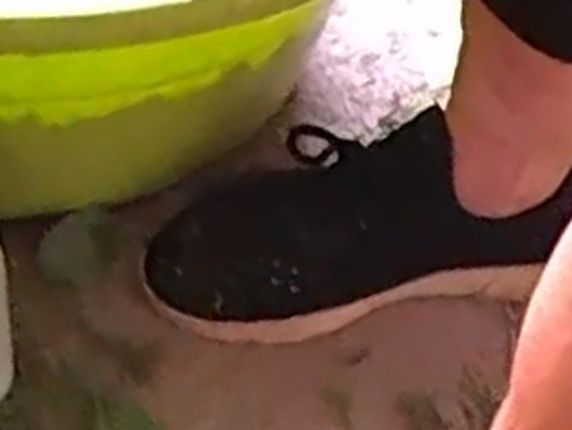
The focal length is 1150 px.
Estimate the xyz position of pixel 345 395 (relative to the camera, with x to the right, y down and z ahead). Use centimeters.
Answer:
(2.9, 8.7, 55.7)

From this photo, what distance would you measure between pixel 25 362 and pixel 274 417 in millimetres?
119

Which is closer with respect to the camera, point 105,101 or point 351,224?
point 105,101

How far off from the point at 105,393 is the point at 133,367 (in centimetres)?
1.9

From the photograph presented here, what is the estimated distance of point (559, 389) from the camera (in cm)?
25.6

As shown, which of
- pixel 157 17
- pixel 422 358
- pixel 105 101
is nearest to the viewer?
pixel 157 17

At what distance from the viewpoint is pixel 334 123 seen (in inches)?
26.29

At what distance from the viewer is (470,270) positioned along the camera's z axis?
565mm

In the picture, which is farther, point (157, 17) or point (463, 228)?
point (463, 228)

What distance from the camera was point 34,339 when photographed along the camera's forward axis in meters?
0.54

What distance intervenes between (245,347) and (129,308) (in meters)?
0.06

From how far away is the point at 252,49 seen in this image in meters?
0.51

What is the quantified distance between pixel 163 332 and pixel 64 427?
0.07 metres

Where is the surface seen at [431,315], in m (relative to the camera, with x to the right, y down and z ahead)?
(0.073, 0.051, 0.586)

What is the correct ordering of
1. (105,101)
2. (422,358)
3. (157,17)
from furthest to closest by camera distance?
(422,358) → (105,101) → (157,17)

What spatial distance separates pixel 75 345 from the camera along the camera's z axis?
1.774 feet

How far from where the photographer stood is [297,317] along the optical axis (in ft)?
1.80

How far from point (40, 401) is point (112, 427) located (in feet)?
0.12

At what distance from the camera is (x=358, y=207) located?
1.779 ft

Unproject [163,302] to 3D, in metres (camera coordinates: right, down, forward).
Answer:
(-0.059, 0.042, 0.553)

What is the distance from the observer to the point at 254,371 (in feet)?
1.79

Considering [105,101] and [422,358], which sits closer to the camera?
[105,101]

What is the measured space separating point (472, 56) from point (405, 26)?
22.5 centimetres
